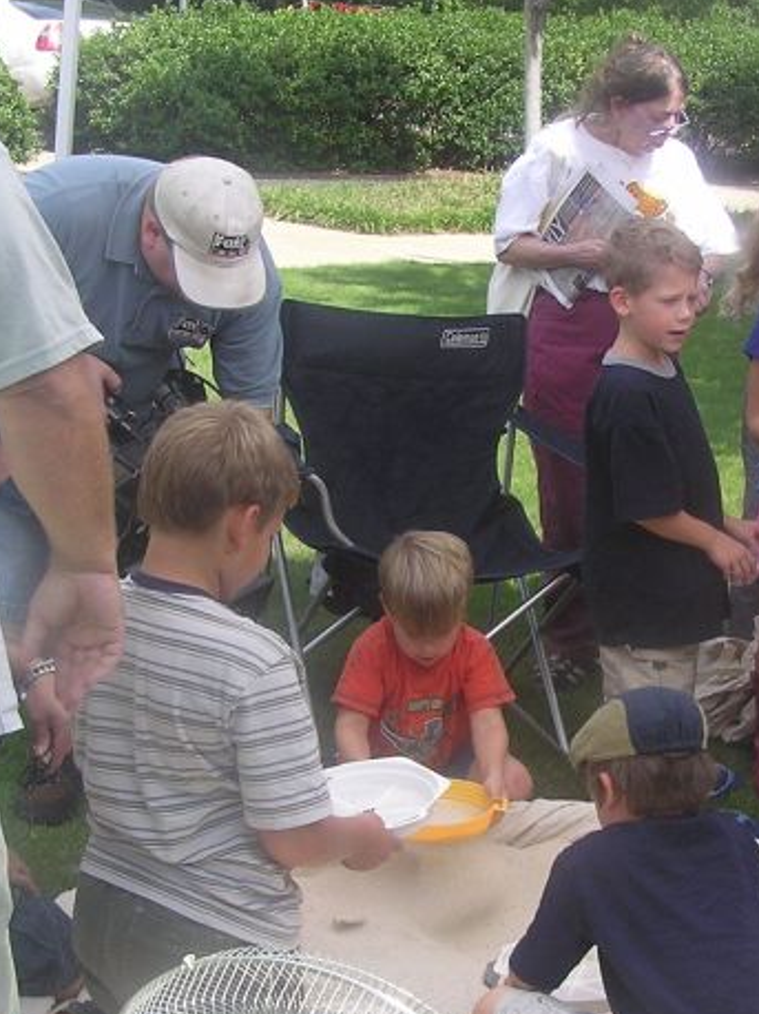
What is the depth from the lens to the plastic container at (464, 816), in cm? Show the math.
Edges: (475, 781), (425, 845)
Real span across the line of sight ≈ 17.9 cm
Span in the image = sqrt((475 - 425)^2 + (845 - 781)^2) = 81 px
Focal length ≈ 1720 px
Distance = focal length * real span / span in the image = 1720 * 17.9 / 81 = 380.1 cm
